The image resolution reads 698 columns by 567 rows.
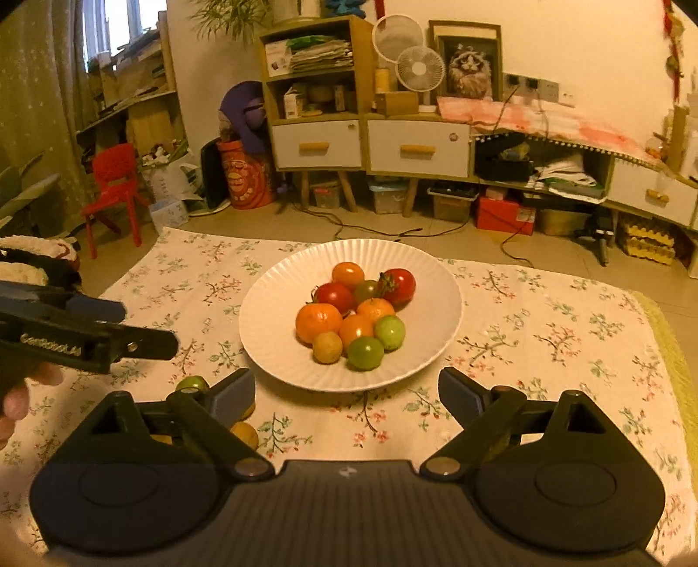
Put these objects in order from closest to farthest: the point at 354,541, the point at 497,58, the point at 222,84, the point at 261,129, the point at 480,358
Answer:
the point at 354,541 → the point at 480,358 → the point at 497,58 → the point at 261,129 → the point at 222,84

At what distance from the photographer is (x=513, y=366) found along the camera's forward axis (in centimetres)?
26.4

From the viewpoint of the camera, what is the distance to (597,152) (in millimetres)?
827

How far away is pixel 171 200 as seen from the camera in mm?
1423

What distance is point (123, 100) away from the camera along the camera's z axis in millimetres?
1290

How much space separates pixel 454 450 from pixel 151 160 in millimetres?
1846

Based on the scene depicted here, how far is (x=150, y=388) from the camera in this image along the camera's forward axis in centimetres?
28.6

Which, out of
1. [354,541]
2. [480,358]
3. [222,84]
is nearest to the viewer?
[354,541]

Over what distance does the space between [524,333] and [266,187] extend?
4.623 feet

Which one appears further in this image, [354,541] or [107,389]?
[107,389]

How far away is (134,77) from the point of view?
1.445m

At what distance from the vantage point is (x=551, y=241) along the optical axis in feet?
3.433

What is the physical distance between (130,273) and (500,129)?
43.76 inches

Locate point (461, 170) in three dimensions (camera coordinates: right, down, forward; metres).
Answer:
(0.407, -0.448, 1.041)

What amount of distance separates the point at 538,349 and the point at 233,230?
4.256 ft

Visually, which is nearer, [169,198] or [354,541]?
[354,541]

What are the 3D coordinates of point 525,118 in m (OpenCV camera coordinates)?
(0.616, -0.613, 0.866)

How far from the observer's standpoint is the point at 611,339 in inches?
10.38

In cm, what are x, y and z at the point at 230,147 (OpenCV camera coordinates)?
(-52.7, -68.1, 129.9)

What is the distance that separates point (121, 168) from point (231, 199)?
2.262 ft

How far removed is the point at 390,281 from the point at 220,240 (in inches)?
12.95

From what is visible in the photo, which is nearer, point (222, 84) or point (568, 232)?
point (568, 232)

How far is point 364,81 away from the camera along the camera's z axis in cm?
99.4
